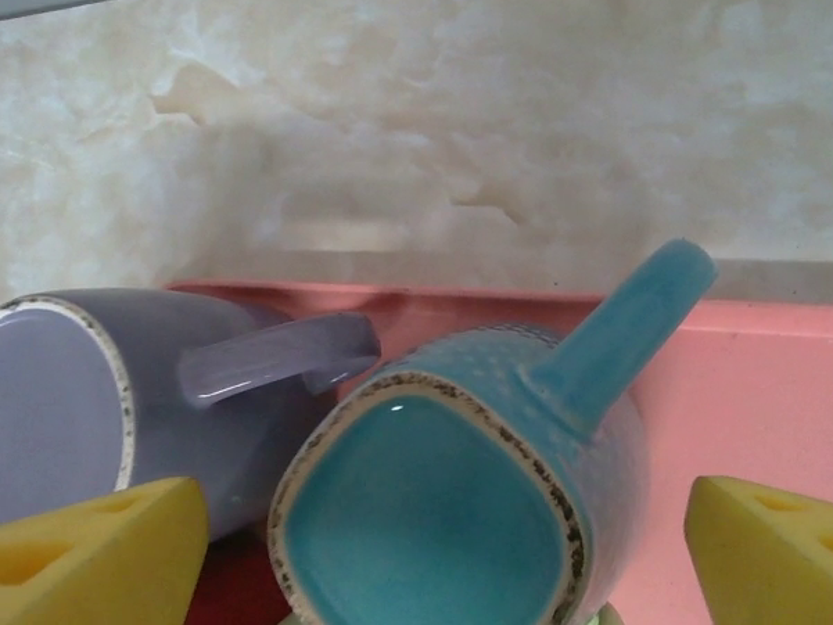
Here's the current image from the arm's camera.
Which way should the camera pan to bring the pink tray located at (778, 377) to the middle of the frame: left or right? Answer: right
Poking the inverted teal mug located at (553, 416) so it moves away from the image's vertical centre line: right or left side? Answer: left
